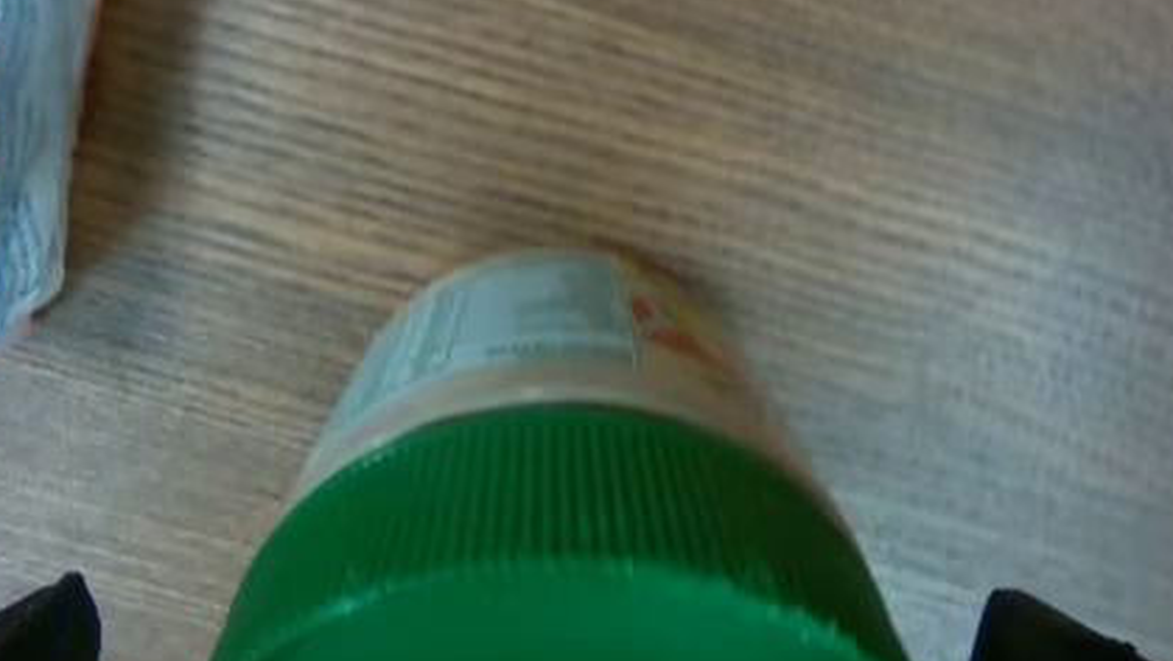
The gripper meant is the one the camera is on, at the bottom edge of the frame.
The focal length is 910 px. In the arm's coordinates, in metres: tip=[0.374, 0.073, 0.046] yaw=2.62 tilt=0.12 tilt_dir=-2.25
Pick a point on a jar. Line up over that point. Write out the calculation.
Jar: pixel (586, 555)
Where the gripper would land: (529, 407)
Error right in the picture ~ 0.004 m
Error up in the picture ~ 0.024 m, ignoring height (the point only appears below the landing spot because of the viewpoint)
Picture right, in the arm's axes = (cos(yaw), sin(yaw)) = (cos(2.62), sin(2.62)) = (-0.867, 0.498)
Picture up, in the arm's axes = (-sin(yaw), cos(yaw)) = (-0.498, -0.867)
Move = error right * picture right + error up * picture up = 0.004 * (-0.867, 0.498) + 0.024 * (-0.498, -0.867) = (-0.015, -0.019) m
Goal = tip + move = (0.374, 0.073) + (-0.015, -0.019) = (0.359, 0.054) m
Distance to move = sqrt((-0.015)**2 + (-0.019)**2) = 0.024 m
Already lined up (within 0.02 m)? 0.024 >= 0.02, so no
